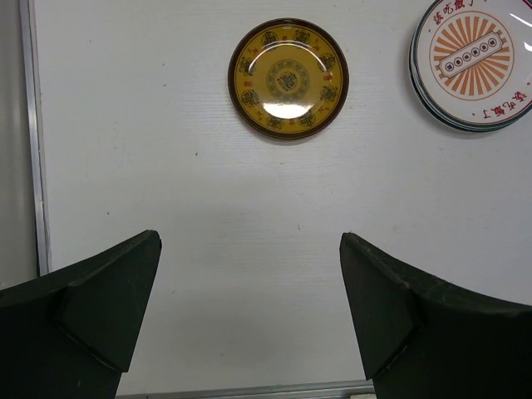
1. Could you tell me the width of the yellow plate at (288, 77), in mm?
150 mm.
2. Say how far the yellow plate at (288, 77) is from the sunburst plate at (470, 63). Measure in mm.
233 mm.
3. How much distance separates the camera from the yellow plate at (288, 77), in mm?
415 mm.
